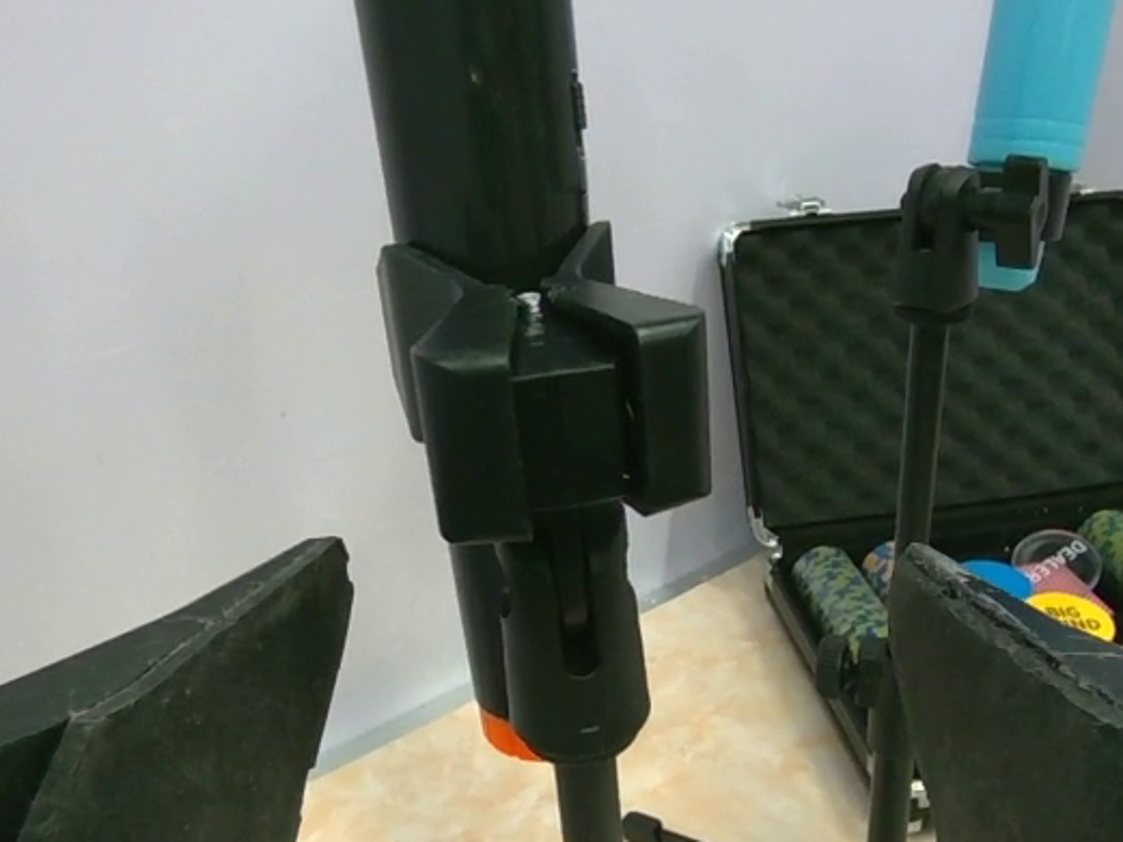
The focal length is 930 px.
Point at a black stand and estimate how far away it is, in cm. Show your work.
Pixel: (544, 360)
Edge pixels: (428, 457), (706, 410)
Apparent size = √((706 - 428)² + (457 - 410)²) = 282 px
Real size ≈ 3.6 cm
Depth = focal length × real size / apparent size = 930 × 3.6 / 282 = 11.9 cm
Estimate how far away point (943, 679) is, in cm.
12.2
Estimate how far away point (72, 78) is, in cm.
37.1
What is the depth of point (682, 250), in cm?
59.7
